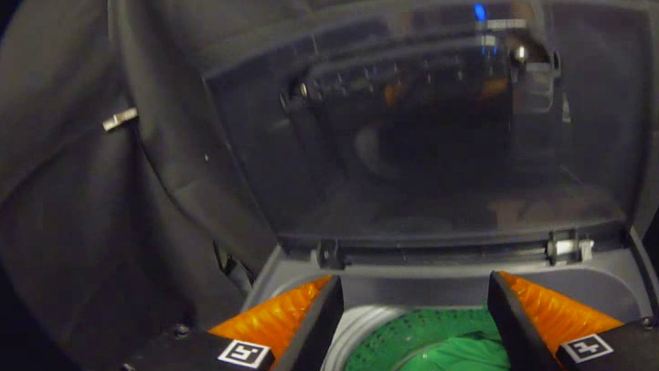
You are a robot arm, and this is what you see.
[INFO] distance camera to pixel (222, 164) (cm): 88.9
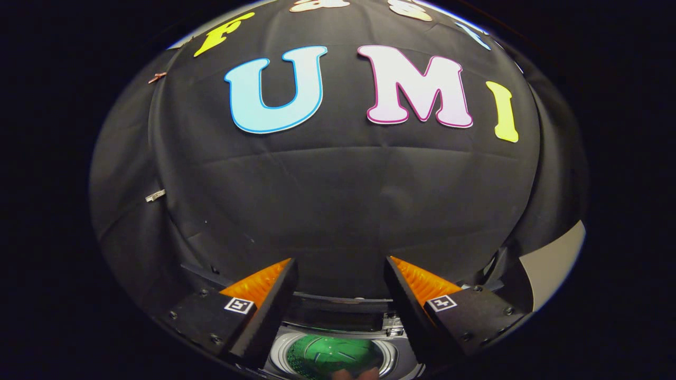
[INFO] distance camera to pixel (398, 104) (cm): 40.5
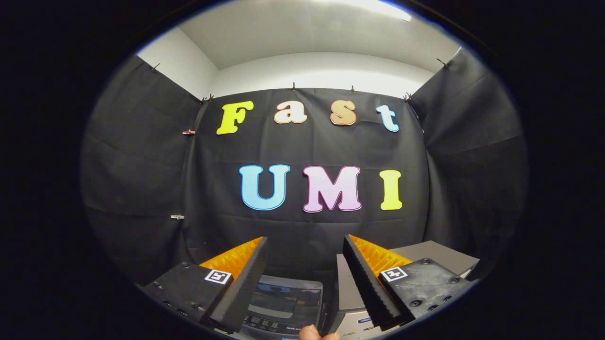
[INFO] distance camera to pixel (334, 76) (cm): 115.0
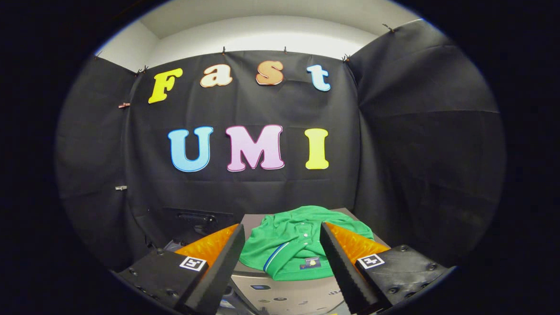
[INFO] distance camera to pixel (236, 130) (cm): 97.7
